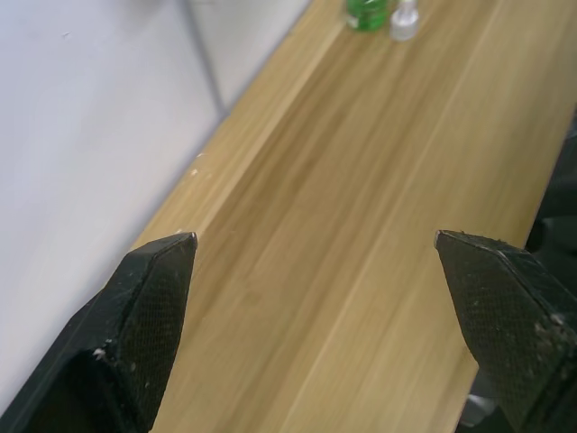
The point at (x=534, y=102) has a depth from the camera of 0.332 meters.
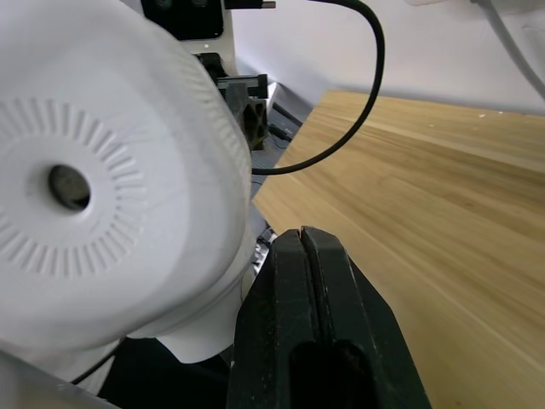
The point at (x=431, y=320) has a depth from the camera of 0.314 meters.
